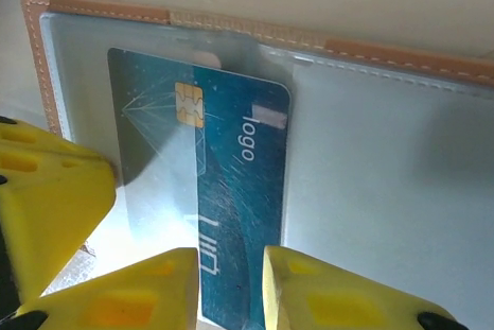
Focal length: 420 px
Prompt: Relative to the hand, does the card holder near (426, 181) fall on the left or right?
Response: Right!

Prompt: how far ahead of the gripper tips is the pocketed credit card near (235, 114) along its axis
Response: Something like 2.1 cm.

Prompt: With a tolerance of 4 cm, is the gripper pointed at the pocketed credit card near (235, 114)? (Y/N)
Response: Y

